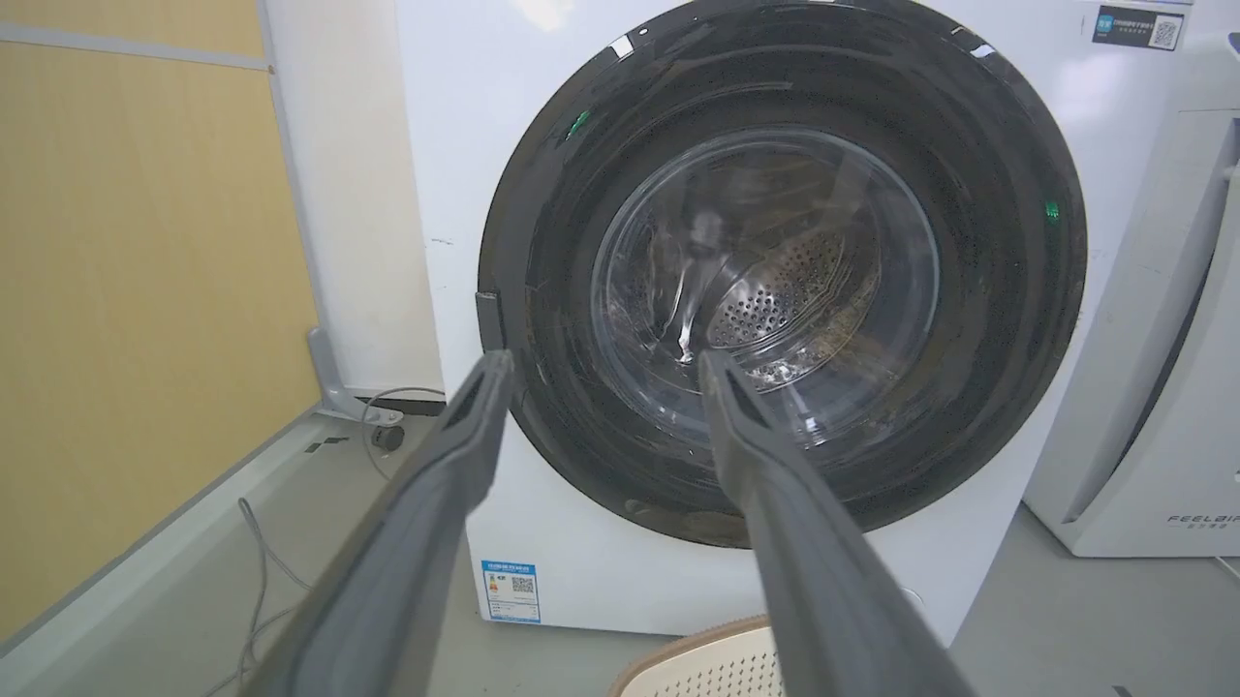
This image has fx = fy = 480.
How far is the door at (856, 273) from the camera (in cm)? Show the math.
True span: about 47.8 cm
Opposite edges: (478, 273), (1083, 273)
Span in pixels = 1083 - 478 = 605 px
Distance from the camera = focal length * true span / span in pixels = 480 * 47.8 / 605 = 37.9 cm
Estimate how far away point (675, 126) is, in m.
0.36
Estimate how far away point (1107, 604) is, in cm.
65.1
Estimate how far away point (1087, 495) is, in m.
0.71
